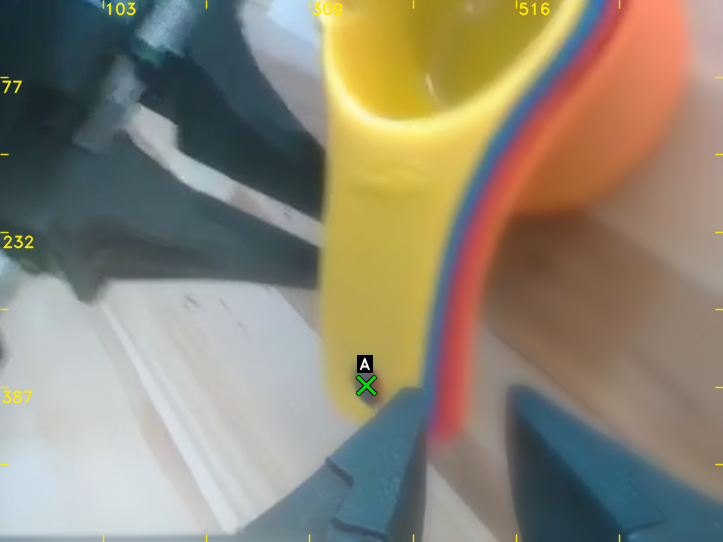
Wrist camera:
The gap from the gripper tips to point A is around 3.5 centimeters.
